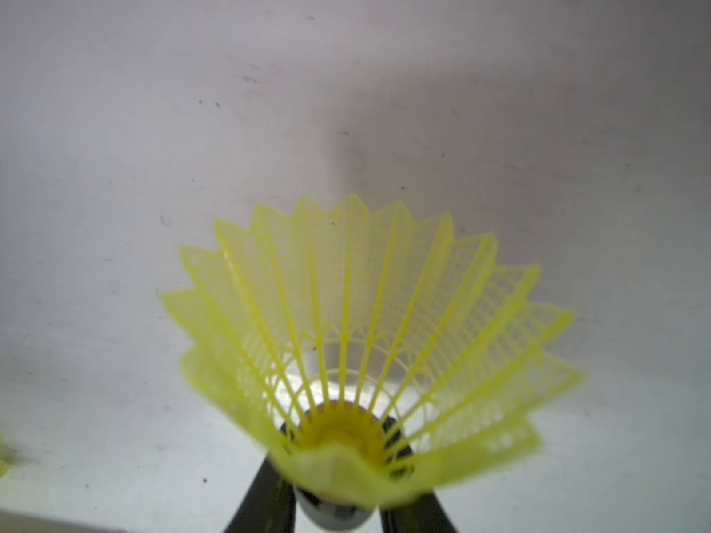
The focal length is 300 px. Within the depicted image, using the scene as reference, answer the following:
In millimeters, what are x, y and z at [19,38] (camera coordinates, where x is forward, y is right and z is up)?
(83, -104, 65)

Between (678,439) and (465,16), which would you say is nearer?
(465,16)

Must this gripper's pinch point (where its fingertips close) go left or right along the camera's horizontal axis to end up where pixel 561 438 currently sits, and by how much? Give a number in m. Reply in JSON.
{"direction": "right", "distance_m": 0.083}

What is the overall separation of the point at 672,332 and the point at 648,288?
1.8cm

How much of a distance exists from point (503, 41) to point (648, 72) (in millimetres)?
42

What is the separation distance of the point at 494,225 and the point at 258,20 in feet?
0.304

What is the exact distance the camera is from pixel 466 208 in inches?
3.91

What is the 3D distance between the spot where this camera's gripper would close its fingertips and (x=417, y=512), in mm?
37

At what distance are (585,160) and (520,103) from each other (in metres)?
0.026

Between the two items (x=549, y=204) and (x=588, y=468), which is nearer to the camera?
(x=549, y=204)

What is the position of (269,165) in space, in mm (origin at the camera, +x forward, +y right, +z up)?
(93, -28, 30)

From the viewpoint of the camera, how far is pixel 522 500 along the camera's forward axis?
12.3 cm

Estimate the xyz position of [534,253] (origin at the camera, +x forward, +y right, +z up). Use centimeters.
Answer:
(10.3, 5.8, 0.4)

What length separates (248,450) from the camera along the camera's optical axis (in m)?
0.117

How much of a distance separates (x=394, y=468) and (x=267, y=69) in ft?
0.362

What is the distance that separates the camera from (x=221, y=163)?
9.3 cm

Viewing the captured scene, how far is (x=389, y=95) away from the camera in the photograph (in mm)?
91

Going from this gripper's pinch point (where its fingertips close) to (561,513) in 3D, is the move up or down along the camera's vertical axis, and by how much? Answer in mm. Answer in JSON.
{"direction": "down", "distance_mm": 40}

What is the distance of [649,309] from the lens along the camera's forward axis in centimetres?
10.8

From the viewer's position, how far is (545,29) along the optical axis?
0.294 ft

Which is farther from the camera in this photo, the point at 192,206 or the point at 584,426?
the point at 584,426

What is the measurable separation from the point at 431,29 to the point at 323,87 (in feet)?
0.112

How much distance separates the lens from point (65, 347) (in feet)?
0.342

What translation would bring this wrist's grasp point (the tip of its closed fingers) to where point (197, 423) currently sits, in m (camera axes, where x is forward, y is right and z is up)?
(0.018, -0.055, -0.007)

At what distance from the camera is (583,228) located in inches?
4.00
